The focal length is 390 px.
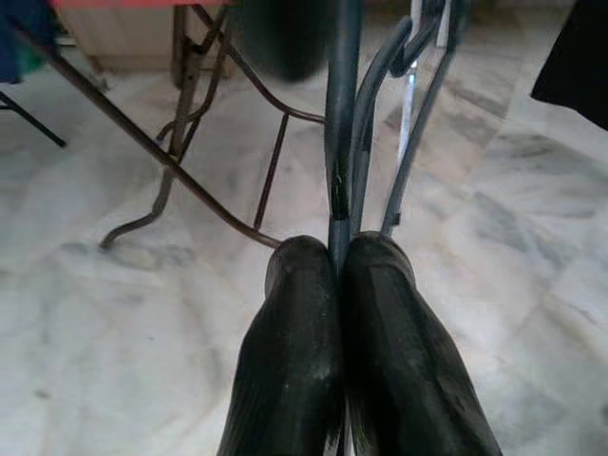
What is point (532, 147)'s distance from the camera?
1094mm

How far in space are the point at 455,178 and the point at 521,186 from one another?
0.17 meters

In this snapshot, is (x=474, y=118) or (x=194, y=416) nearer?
(x=194, y=416)

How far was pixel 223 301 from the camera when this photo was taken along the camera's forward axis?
33.69 inches

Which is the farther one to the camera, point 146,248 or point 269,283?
point 146,248

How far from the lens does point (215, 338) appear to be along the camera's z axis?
2.657 feet

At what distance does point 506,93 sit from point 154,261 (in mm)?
1193

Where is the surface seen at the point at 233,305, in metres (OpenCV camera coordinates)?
(-0.167, 0.171, 0.851)

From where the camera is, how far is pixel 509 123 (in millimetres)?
1161

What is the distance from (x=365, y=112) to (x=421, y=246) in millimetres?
869

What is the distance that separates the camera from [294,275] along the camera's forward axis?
0.07 meters

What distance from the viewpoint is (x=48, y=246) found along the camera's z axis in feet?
3.20

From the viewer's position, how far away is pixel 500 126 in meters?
1.16

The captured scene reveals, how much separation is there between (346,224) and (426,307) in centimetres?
2.7

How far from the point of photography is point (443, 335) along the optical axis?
0.06 meters

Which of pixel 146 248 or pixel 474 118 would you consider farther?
pixel 474 118

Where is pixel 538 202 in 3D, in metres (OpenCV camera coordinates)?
(0.585, -0.065, 0.975)
